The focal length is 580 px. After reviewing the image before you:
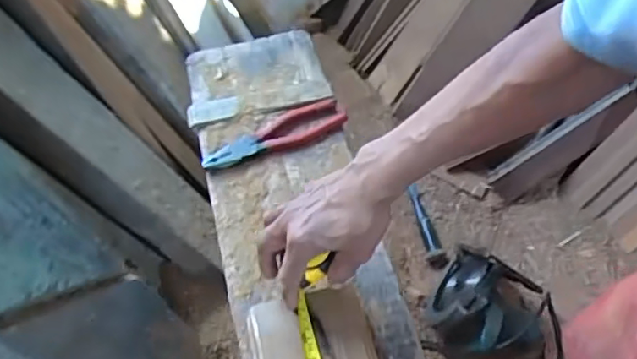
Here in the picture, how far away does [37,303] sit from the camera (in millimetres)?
741

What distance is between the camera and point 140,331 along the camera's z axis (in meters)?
0.94

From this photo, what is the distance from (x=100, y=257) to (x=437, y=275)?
742mm

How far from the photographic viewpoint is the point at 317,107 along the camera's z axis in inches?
30.28

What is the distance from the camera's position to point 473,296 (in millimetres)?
1094

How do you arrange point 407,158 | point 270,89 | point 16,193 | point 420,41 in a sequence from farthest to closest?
point 420,41
point 270,89
point 16,193
point 407,158

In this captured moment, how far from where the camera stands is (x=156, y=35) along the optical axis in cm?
107.6

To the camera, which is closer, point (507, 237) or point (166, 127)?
point (166, 127)

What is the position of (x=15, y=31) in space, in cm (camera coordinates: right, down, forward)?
(-43.2, -21.1, 82.7)

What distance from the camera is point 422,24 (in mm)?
1459

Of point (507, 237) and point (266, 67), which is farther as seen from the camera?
point (507, 237)

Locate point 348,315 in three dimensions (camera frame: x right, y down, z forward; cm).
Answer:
(3.0, 13.9, 58.9)

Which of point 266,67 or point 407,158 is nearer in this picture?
point 407,158

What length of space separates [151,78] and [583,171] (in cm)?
98.0

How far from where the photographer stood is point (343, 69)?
150.8 cm

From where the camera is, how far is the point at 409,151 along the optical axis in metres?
0.48

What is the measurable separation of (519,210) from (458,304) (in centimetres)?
38.0

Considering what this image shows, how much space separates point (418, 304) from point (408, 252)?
12.4 centimetres

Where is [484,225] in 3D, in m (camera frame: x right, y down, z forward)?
(0.390, 0.107, 1.353)

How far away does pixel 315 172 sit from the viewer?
0.72 meters

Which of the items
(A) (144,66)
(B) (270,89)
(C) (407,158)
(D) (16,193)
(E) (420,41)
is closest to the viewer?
(C) (407,158)

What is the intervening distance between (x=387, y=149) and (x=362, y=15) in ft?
3.68

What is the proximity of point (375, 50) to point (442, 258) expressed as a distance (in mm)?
582
